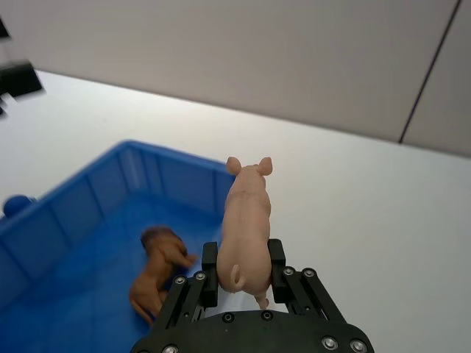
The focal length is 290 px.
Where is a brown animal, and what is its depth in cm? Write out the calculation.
Location: (165, 250)
Opposite edges: (131, 303), (176, 236)
Size in pixels = sqrt((176 - 131)^2 + (303 - 236)^2) = 81 px
True size ≈ 6.9 cm
Depth = focal length * true size / size in pixels = 290 * 6.9 / 81 = 24.7 cm
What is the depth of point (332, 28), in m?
0.43
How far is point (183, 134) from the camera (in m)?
0.50
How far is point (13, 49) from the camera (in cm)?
74.3
